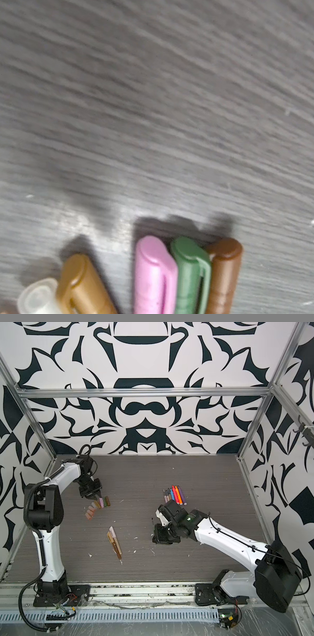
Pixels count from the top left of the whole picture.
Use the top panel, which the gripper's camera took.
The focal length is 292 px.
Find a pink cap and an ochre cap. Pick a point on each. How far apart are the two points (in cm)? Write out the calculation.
Pink cap: pixel (151, 298), depth ≈ 11.5 cm
Ochre cap: pixel (85, 298), depth ≈ 10.8 cm
Difference in the image plane ≈ 2.4 cm
Depth difference = 11.5 − 10.8 = 0.7 cm
Distance = √(difference in the image plane² + depth difference²) = √(2.4² + 0.7²) = 2.5 cm
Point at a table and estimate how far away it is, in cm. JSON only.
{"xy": [180, 66], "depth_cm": 8.8}
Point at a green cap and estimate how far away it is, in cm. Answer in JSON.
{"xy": [187, 292], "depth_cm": 11.8}
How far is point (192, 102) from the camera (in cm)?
9.4
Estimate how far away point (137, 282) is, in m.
0.11
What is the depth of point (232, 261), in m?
0.12
